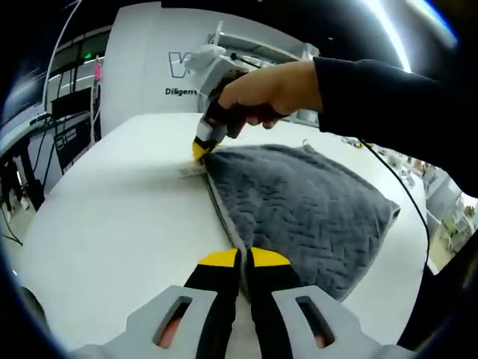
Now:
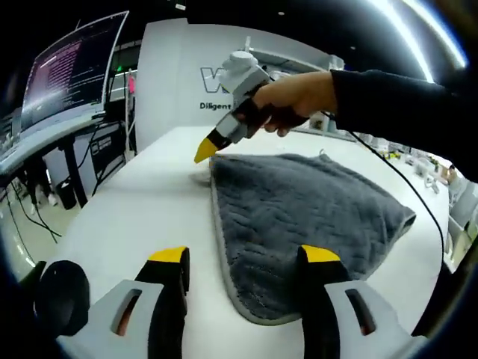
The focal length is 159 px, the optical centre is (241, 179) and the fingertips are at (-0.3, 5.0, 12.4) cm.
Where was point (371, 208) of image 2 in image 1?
[361, 202]
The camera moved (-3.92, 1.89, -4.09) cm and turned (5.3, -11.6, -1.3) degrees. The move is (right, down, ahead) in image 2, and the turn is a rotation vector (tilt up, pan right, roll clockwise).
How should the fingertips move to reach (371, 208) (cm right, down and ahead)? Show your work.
Match in image 1: (361, 202)
Lens distortion: too large to triangulate
Estimated depth ≈ 20.3 cm
Right of the camera ≈ 22.6 cm
Down from the camera ≈ 5.1 cm
From the fingertips = (right, down, depth) − fingertips = (22.6, 5.1, 20.3) − (-0.3, 5.0, 12.4) = (22.9, 0.1, 7.9) cm
Between the fingers? no
